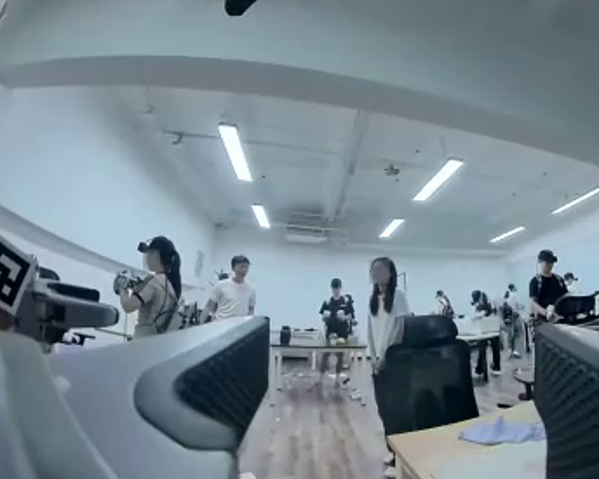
Now find how far the office chair at x=424, y=392 is from the shirt at x=505, y=429. Measure in meters. 0.57 m
Now find how far the spot at pixel x=314, y=131 is from the spot at pixel x=352, y=121. Measure in meters. 0.55 m
Now find how far the spot at pixel x=309, y=279 is from the spot at pixel x=213, y=86. Measure in meters. 4.85 m
Now find how far the spot at pixel x=302, y=425 is from the spot at pixel x=289, y=422. Measure in meters. 0.16 m
hey which is further back, the office chair at x=424, y=392 or the spot at pixel x=352, y=121 the spot at pixel x=352, y=121
Report the depth value at the shirt at x=505, y=429. Measure in meters. 0.61 m
